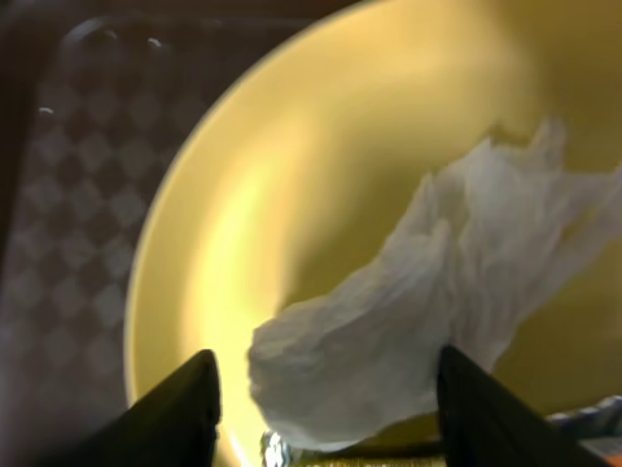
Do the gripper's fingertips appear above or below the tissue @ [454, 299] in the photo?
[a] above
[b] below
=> b
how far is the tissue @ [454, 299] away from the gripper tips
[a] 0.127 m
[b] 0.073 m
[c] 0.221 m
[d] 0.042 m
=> d
